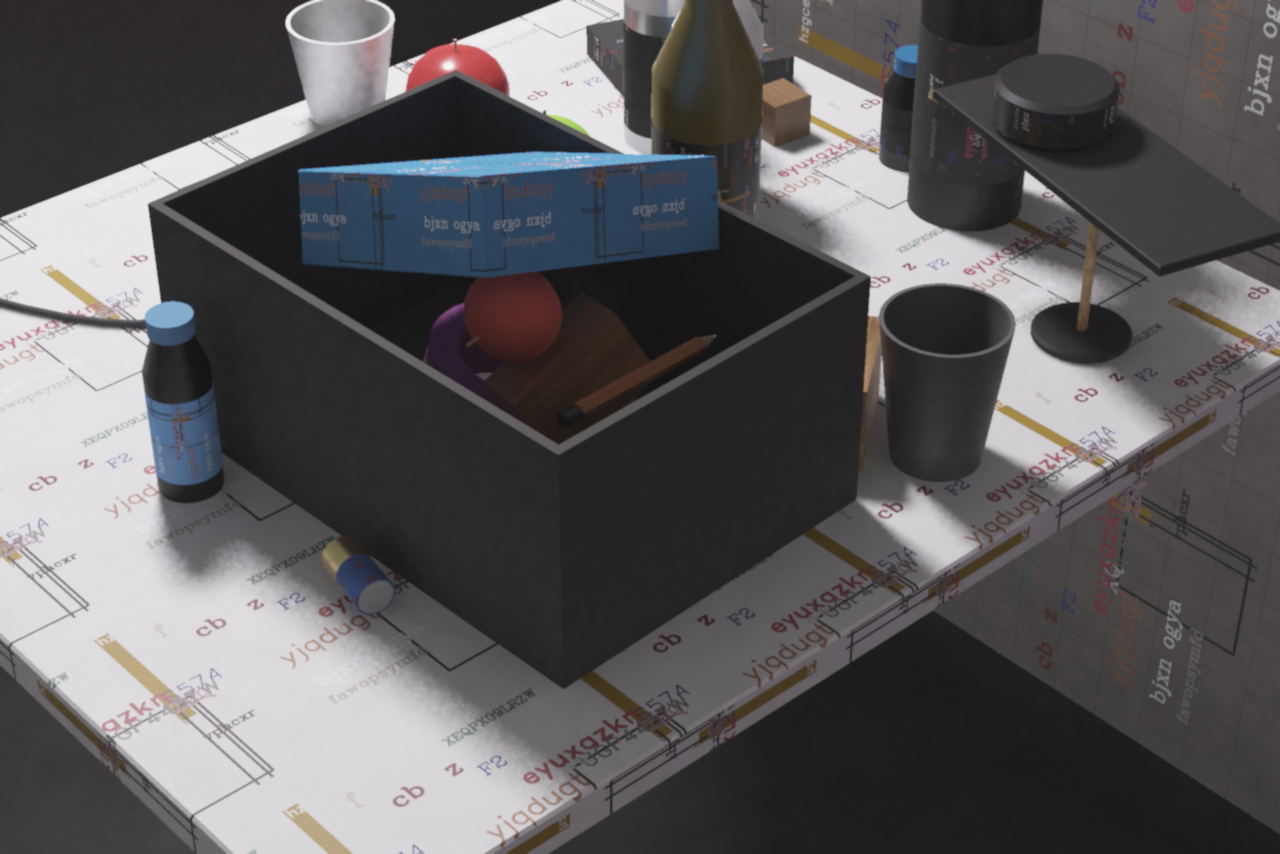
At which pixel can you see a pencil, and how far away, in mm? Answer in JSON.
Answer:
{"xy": [633, 381], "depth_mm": 1498}

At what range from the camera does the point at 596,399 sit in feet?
4.851

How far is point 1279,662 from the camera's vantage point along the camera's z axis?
2.111 metres

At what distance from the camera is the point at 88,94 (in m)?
3.334

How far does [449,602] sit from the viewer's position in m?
1.491

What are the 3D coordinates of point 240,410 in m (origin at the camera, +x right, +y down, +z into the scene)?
(-0.257, -0.011, 1.583)

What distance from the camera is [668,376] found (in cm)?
166.5

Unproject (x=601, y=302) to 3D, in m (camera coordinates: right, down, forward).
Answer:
(-0.026, -0.085, 1.685)

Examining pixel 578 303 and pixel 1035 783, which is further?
pixel 1035 783

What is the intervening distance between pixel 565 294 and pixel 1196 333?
0.449 metres

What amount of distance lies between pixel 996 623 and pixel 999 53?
76.9 cm

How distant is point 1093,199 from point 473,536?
47.9cm

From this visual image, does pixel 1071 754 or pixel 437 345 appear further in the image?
pixel 1071 754

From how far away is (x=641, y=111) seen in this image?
1.934m

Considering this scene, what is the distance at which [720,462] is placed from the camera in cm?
145.4

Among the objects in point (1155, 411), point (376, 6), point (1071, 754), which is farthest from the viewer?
point (1071, 754)

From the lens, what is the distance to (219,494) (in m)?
1.590

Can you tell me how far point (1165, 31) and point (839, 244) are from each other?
328 mm
